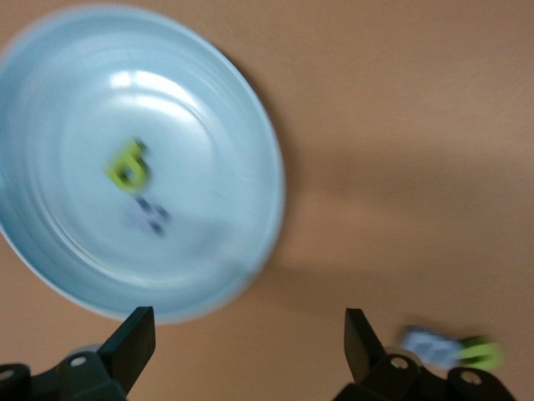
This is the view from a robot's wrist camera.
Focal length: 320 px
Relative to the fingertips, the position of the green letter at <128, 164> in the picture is higher.
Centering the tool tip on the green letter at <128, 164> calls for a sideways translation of 83 mm to the left.
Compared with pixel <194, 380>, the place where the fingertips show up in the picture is higher.
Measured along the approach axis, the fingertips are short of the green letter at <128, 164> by 54 mm.
